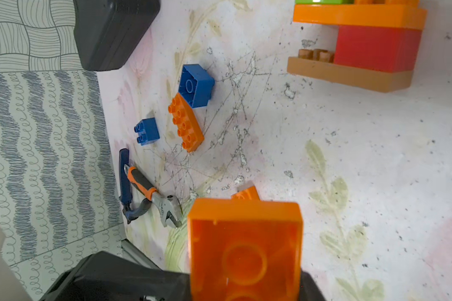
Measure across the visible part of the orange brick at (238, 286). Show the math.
Real span ≈ 3.2 cm
Edge pixels: (190, 286), (299, 286)
Span in pixels = 299 - 190 = 109 px
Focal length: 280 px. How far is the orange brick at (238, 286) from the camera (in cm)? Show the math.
Depth = focal length · real span / span in pixels = 280 · 3.2 / 109 = 8.2 cm
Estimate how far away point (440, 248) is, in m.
0.16
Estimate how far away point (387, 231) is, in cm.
18.2
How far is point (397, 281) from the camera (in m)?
0.18
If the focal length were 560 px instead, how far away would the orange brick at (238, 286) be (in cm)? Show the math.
Depth = focal length · real span / span in pixels = 560 · 3.2 / 109 = 16.4 cm
